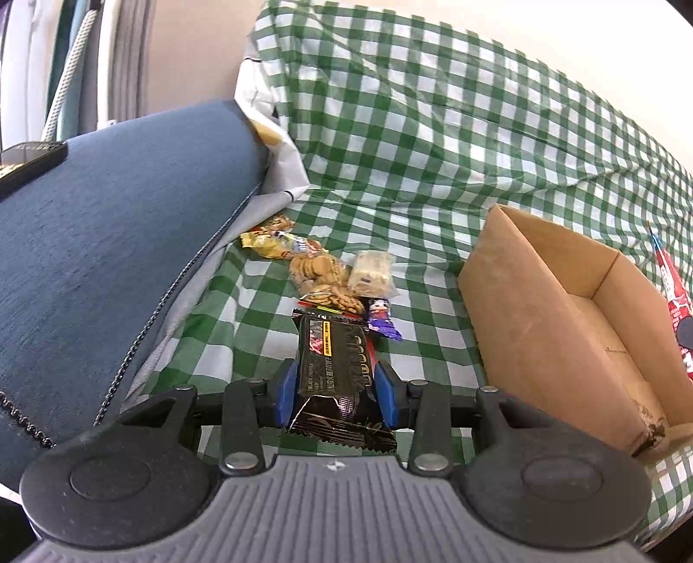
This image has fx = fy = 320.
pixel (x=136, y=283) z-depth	8.0 in
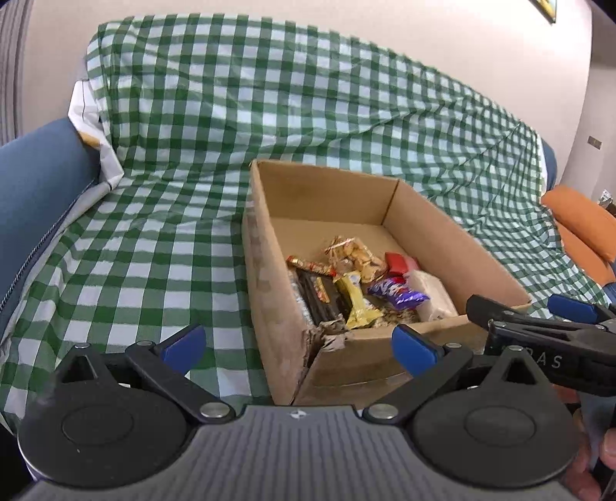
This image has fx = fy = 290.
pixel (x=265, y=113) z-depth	24.2 in
